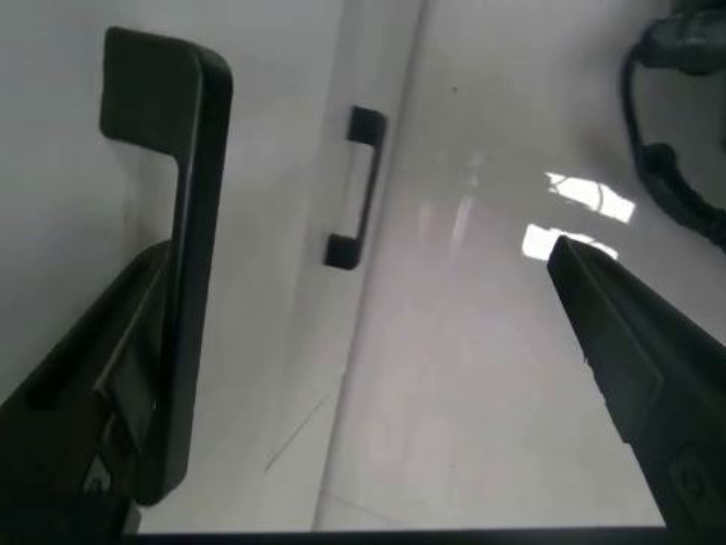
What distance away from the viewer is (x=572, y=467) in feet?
1.75

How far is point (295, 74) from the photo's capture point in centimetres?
23.3

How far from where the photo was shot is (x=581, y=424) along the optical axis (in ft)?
1.71

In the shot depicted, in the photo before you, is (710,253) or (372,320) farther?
(372,320)

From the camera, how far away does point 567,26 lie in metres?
0.47

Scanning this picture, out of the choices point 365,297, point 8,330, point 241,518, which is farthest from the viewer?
point 365,297

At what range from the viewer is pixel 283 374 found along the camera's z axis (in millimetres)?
310

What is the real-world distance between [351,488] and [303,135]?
499mm

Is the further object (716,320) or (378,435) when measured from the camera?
(378,435)

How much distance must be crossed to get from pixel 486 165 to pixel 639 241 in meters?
0.16

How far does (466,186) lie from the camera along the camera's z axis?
0.52 metres

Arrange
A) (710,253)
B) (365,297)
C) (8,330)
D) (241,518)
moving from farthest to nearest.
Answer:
(365,297)
(710,253)
(241,518)
(8,330)

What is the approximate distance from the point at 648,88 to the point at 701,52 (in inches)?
8.43

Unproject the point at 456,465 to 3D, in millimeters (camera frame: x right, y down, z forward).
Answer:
(106, 223, 570)

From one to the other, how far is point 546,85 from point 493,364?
28.5 cm

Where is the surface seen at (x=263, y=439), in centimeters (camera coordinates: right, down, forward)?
(-6.4, 10.7, 30.9)

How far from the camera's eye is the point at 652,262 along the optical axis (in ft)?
1.57

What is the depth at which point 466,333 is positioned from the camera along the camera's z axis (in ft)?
1.77

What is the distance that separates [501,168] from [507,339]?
17.8 centimetres

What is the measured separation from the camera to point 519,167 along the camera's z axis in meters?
0.50

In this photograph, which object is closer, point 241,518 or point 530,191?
point 241,518

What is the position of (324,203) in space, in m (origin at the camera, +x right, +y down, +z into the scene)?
(-0.025, -0.043, 0.307)

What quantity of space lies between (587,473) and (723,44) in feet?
1.42
